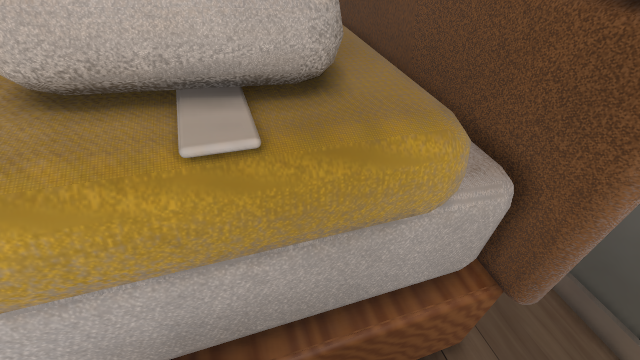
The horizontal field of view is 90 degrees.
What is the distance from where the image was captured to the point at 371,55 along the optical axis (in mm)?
551

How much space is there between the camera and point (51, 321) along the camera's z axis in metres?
0.37

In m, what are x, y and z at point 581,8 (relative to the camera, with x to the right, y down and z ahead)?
(0.383, -0.251, 0.468)

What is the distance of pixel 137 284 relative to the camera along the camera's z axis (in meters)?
0.39

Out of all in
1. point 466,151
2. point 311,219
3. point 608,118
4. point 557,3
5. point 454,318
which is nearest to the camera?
point 311,219

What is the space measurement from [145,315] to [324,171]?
11.90 inches

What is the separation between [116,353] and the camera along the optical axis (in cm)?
44.8

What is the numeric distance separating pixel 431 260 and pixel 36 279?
56.1 cm

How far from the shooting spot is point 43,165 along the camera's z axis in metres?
0.29

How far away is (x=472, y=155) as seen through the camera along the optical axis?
0.59m

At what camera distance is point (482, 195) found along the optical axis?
1.770ft

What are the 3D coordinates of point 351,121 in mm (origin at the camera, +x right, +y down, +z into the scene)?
(37, -69, 380)

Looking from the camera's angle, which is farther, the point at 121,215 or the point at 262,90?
the point at 262,90

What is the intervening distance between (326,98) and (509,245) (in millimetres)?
511

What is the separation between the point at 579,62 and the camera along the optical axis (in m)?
0.48

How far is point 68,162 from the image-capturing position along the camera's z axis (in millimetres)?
293

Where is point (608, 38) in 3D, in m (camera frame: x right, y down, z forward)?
(0.398, -0.195, 0.442)

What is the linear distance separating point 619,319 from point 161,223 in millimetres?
1218

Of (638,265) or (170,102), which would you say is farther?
(638,265)

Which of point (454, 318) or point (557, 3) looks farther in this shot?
point (454, 318)

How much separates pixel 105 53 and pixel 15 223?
17.2 cm

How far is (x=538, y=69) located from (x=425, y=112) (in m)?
0.28

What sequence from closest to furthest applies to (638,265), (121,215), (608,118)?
(121,215) < (608,118) < (638,265)
